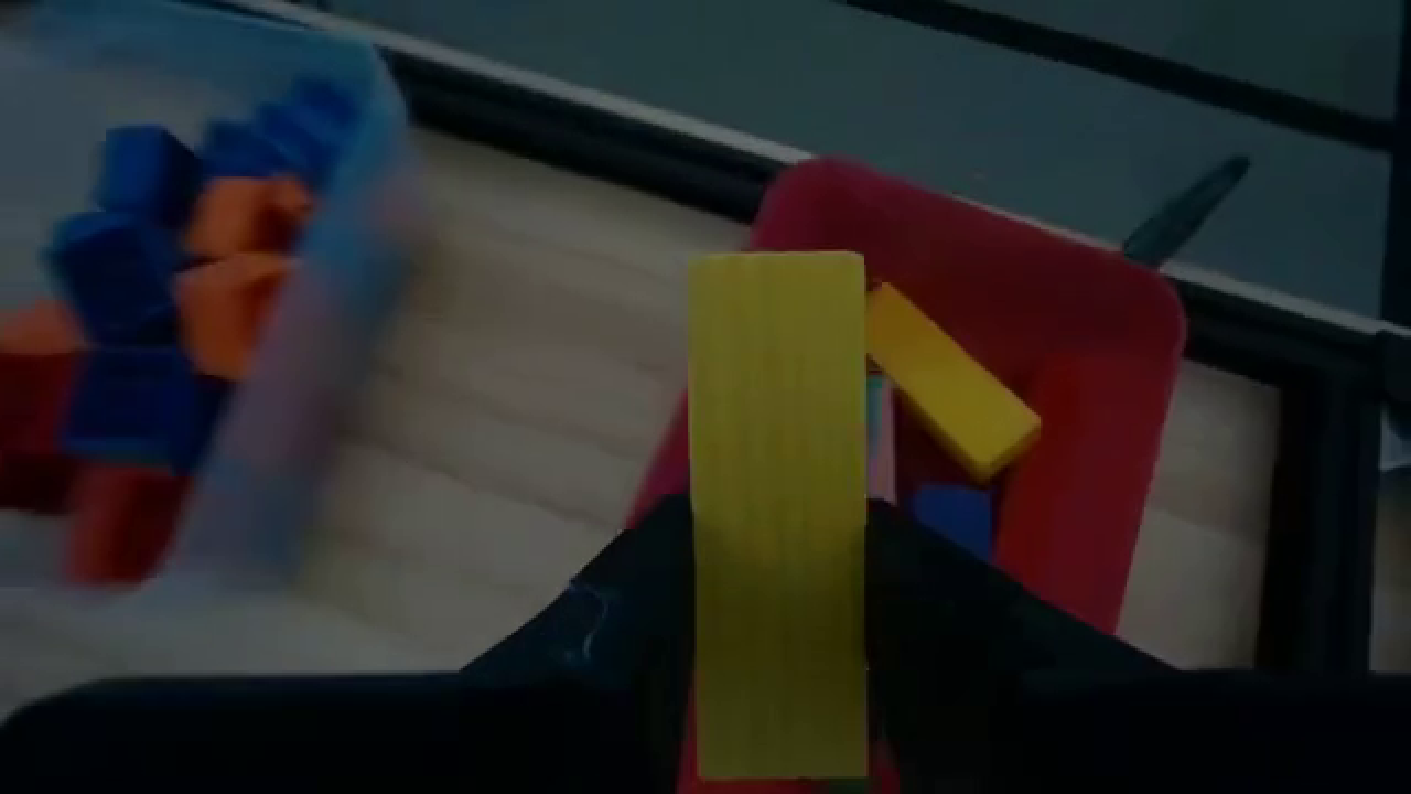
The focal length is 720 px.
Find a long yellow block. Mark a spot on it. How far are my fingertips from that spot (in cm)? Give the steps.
Where the fingertips would meet: at (783, 524), depth ≈ 10.9 cm
Long yellow block: at (777, 442), depth ≈ 9.4 cm
Forward = object depth - fingertip depth = 9.4 - 10.9 = -1.5 cm
Right of the fingertips ≈ -0.2 cm
Down from the fingertips ≈ -1.3 cm
Straight-line distance = sqrt(forward^2 + right^2 + down^2) = sqrt((-1.5)^2 + (-0.2)^2 + (-1.3)^2) = 2.0 cm
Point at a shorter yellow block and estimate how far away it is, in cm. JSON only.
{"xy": [949, 380], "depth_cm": 23.6}
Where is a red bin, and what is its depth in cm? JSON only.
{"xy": [1004, 254], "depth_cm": 22.6}
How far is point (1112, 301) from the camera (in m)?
0.221
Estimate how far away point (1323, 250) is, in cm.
112.4
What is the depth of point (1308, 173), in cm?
115.4
